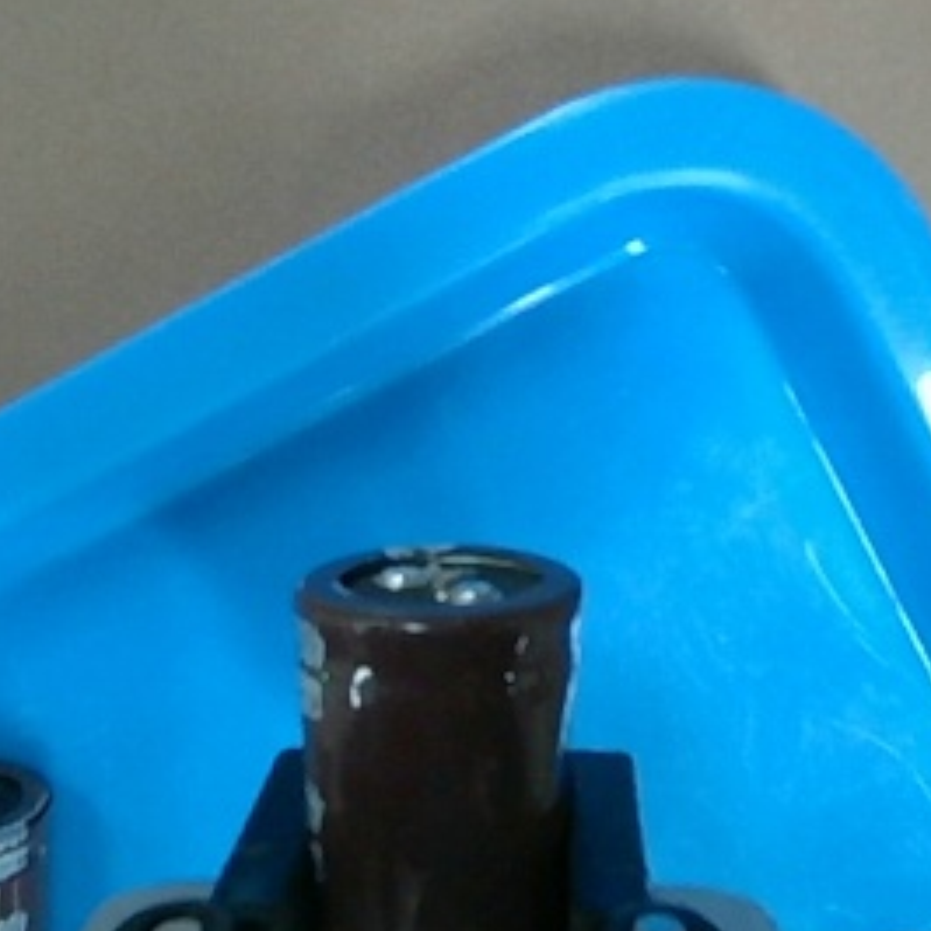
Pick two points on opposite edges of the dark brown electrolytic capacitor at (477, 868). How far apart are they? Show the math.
Actual size ≈ 2.5 cm
Endpoints: (316, 868), (565, 868)
Size in pixels = 565 − 316 = 249 px
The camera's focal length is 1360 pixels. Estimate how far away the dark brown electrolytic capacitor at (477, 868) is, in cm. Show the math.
Depth = focal length × actual size / size in pixels = 1360 × 2.5 / 249 = 13.7 cm
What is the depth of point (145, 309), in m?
0.207
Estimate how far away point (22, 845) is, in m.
0.202
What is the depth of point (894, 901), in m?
0.218
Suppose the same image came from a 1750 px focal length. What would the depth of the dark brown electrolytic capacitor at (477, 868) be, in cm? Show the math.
Depth = focal length × actual size / size in pixels = 1750 × 2.5 / 249 = 17.6 cm
